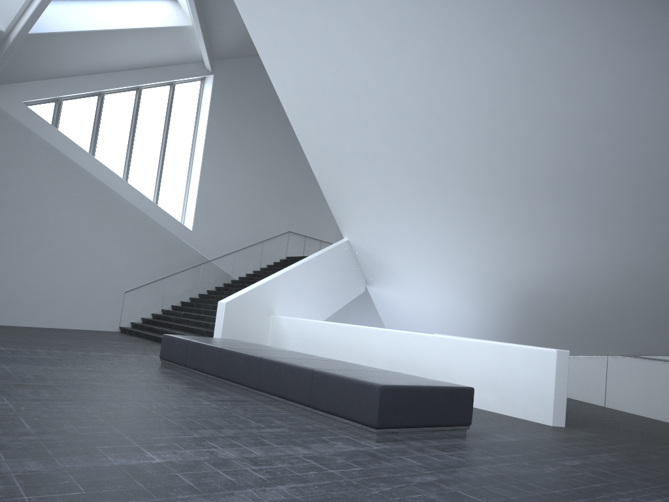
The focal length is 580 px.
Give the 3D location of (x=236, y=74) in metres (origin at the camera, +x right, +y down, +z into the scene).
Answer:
(-3.76, -6.78, 22.32)

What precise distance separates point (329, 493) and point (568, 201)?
748 cm

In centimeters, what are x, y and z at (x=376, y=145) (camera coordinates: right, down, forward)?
(95, -238, 1309)

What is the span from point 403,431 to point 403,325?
14270mm

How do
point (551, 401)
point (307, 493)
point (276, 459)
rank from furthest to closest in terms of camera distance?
1. point (551, 401)
2. point (276, 459)
3. point (307, 493)

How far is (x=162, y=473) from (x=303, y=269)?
40.0ft

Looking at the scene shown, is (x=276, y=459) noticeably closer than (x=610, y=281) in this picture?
Yes

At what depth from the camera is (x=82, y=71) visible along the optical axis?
674 inches

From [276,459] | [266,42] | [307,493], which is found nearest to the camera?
[307,493]

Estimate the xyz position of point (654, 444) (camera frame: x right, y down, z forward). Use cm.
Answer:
(429, 258, 776)

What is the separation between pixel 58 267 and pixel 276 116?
36.3 ft

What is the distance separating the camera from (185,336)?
10.1 m

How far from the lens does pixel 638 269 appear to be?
9639mm

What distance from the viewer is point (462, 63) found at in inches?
368

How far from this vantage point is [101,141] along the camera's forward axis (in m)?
18.5

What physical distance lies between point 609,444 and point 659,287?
350cm

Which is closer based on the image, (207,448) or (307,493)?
(307,493)

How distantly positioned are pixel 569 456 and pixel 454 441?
3.98 feet

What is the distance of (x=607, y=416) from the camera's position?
406 inches

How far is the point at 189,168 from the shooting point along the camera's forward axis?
21.3 meters

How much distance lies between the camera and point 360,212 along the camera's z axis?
53.3 feet

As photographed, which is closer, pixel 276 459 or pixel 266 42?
pixel 276 459

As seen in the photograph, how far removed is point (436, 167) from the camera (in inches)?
470
